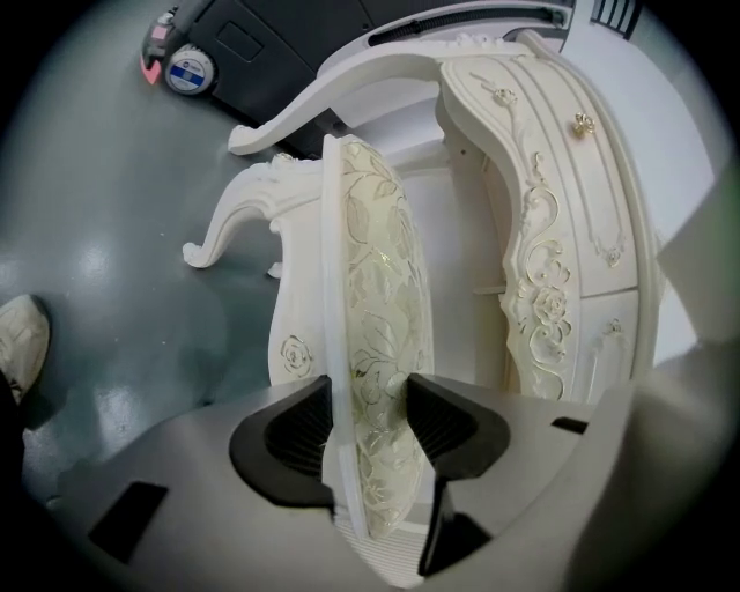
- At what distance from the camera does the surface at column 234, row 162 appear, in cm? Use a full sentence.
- In camera coordinates, the surface at column 234, row 162 has a depth of 35.7 cm.
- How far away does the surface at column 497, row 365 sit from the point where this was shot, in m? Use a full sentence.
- In camera coordinates, the surface at column 497, row 365 has a depth of 0.410 m.
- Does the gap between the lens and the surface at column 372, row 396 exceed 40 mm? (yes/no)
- Yes.
